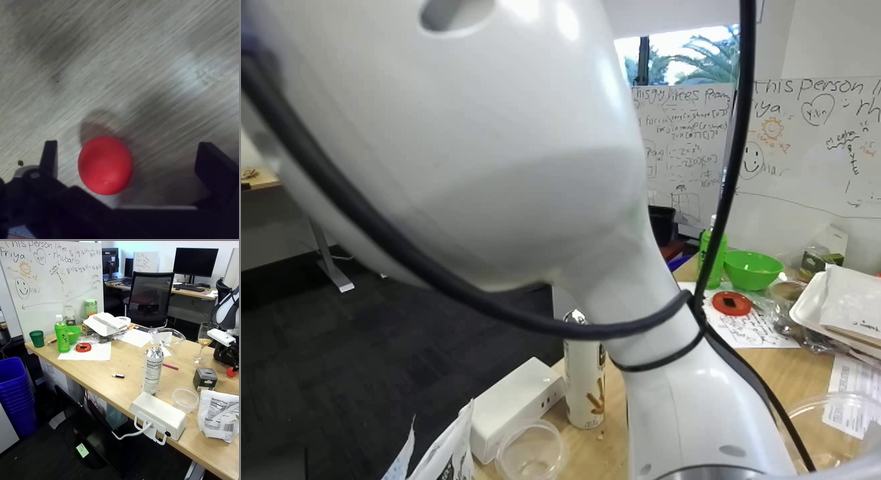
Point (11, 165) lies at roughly 20.5 cm from the camera.
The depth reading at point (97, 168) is 16.9 cm.
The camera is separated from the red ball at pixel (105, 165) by 16.9 cm.
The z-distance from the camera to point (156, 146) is 20.6 cm.
